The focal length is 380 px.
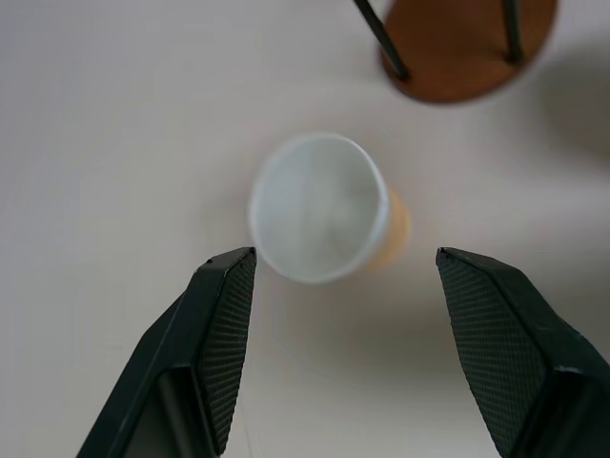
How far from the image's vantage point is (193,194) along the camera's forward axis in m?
0.326

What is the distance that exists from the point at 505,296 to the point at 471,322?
0.051 feet

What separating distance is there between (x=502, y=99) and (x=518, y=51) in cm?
2.6

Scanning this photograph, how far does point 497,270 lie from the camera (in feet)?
0.255

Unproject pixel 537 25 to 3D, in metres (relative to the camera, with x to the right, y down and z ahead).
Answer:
(0.129, -0.115, 0.207)

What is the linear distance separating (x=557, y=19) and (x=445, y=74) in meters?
0.063

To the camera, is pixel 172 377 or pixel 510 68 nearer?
pixel 172 377

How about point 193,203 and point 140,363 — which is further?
point 193,203

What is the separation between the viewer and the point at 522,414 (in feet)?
0.210

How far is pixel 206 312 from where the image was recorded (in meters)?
0.067

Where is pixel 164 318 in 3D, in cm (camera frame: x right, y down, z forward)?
(-2.6, 1.6, 6.8)

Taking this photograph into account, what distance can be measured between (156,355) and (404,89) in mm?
231

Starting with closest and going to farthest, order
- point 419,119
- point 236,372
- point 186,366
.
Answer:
point 186,366, point 236,372, point 419,119

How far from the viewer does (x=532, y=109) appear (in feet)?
0.679

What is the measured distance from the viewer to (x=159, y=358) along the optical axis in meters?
0.061

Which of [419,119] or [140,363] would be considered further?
[419,119]

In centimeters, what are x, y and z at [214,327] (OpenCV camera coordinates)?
(-1.6, 1.7, 6.7)

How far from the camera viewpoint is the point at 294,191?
0.207m

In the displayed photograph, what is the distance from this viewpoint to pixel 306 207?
213mm

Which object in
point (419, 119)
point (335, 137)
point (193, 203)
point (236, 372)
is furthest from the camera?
point (193, 203)

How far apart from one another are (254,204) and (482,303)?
0.448 feet

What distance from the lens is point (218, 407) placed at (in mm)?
69
